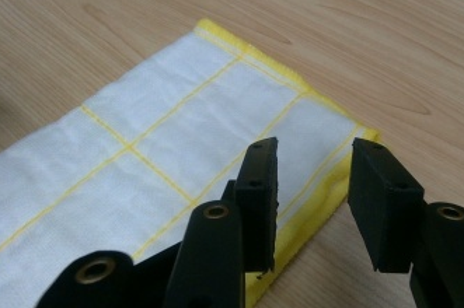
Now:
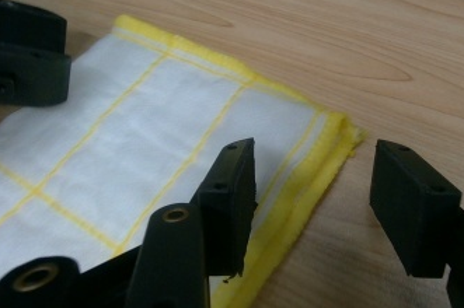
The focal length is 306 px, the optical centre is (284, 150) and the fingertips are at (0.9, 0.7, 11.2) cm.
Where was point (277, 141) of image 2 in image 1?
[325, 140]
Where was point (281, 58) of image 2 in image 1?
[330, 77]
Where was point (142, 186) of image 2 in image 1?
[216, 157]
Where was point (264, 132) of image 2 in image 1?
[316, 132]
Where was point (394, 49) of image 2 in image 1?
[419, 88]
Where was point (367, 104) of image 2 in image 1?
[393, 127]
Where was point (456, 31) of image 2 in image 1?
out of view
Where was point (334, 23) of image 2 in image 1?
[374, 57]
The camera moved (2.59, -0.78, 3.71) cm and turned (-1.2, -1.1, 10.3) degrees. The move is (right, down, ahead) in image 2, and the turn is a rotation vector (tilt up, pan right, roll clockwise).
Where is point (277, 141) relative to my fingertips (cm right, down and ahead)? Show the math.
Same point in image 1: (325, 140)
Lens distortion: small
With the camera's turn undone = (325, 140) rotated by (1.2, 1.1, -10.3) degrees = (328, 126)
Disparity in x = 328 - 277 = 51 px
Pixels from centre = 328 - 284 = 44 px
Depth = (focal length * move right - pixels from centre * move ahead) / disparity = (306 * 2.59 - 44 * 3.71) / 51 = (792.54 - 163.24) / 51 = 629.3 / 51 = 12.3 cm
Right of the camera = (x - centre x) * depth / focal length = (277 - 284) * 12.3 / 306 = -0.3 cm
Down from the camera = (y - centre y) * depth / focal length = (141 - 150) * 12.3 / 306 = -0.4 cm
Offset = (right, down, depth) - fingertips = (-0.3, -0.4, 12.3) - (0.9, 0.7, 11.2) = (-1.2, -1.1, 1.1) cm
Between the fingers? maybe
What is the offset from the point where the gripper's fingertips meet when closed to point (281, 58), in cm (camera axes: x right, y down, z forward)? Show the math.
Same point in image 1: (330, 77)
Lens distortion: small
With the camera's turn undone = (330, 77) rotated by (1.2, 1.1, -10.3) degrees = (322, 62)
Disparity in x = 322 - 281 = 41 px
Pixels from centre = 322 - 284 = 38 px
Depth = (focal length * move right - pixels from centre * move ahead) / disparity = (306 * 2.59 - 38 * 3.71) / 41 = (792.54 - 140.98) / 41 = 651.56 / 41 = 15.9 cm
Right of the camera = (x - centre x) * depth / focal length = (281 - 284) * 15.9 / 306 = -0.2 cm
Down from the camera = (y - centre y) * depth / focal length = (58 - 150) * 15.9 / 306 = -4.8 cm
Offset = (right, down, depth) - fingertips = (-0.2, -4.8, 15.9) - (0.9, 0.7, 11.2) = (-1.1, -5.5, 4.7) cm
Between the fingers? no
